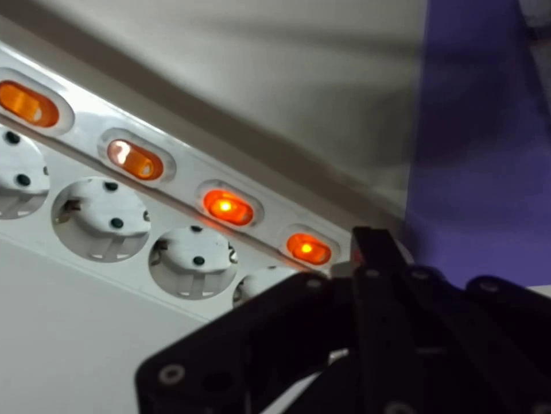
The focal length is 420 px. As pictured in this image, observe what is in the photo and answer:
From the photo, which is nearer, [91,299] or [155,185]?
[155,185]

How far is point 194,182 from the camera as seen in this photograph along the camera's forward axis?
0.186m

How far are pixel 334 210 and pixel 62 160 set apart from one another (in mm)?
125

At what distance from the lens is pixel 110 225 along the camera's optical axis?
20.7 centimetres

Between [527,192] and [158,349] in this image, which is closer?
[527,192]

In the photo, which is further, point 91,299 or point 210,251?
point 91,299

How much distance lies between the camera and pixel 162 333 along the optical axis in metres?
0.255

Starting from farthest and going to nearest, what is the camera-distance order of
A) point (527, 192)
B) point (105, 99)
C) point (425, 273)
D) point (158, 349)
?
point (158, 349) > point (527, 192) > point (105, 99) > point (425, 273)

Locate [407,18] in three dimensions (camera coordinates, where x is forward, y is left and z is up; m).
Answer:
(0.186, -0.059, 0.084)

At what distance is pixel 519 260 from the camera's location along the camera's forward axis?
250 millimetres

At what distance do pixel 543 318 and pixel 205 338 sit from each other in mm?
84

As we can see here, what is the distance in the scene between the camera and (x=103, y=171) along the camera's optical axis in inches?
7.11

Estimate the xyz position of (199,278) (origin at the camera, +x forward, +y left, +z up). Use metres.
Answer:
(0.218, 0.039, -0.037)

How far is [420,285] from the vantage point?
0.392 ft

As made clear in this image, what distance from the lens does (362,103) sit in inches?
7.97

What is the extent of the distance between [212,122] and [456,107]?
12.0 cm

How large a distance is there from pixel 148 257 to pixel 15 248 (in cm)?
7.7

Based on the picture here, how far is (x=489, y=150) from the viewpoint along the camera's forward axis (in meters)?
0.217

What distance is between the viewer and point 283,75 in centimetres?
19.4

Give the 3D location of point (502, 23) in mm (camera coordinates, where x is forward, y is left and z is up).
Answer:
(189, -105, 84)

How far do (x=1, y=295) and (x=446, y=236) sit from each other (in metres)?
0.249

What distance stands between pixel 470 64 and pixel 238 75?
0.110 m

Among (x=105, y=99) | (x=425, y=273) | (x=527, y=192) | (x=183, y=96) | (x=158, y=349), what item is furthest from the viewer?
(x=158, y=349)
